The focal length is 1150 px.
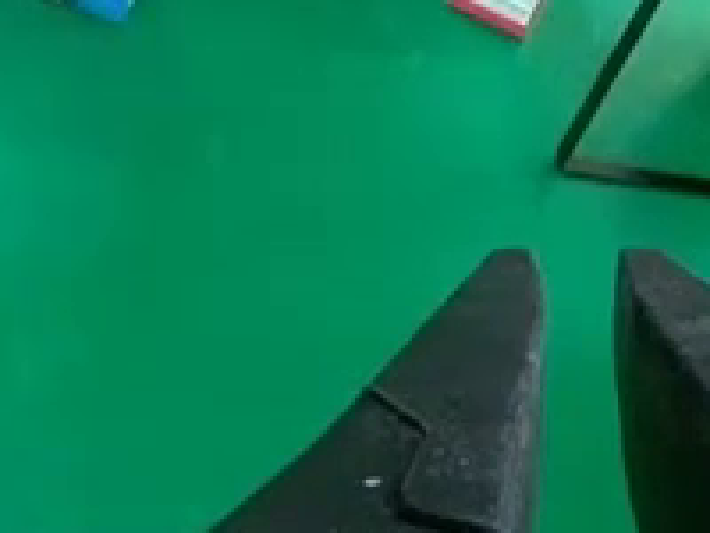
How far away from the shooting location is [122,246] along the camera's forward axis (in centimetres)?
41.2

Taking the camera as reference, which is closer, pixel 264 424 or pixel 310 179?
pixel 264 424

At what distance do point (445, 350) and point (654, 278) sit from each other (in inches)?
0.89

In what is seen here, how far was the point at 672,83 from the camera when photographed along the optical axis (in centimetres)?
56.2

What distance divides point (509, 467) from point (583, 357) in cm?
37.7

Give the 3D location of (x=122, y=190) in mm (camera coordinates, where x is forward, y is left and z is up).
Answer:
(427, 82, 28)

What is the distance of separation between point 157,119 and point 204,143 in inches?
0.80

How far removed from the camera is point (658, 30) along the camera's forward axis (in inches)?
23.05

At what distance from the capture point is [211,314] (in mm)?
405

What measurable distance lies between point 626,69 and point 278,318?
0.246m

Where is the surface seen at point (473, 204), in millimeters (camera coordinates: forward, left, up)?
(471, -49, 26)

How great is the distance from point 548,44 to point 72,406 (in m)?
0.296

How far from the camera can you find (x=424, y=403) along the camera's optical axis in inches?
2.98

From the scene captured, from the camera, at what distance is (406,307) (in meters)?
0.428

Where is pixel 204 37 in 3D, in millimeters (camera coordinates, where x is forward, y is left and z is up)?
(489, 63, 97)

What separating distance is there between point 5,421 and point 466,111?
0.237m

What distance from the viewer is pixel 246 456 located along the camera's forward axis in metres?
0.375

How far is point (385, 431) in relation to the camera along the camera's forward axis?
0.238ft

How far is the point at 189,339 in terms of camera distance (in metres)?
0.396
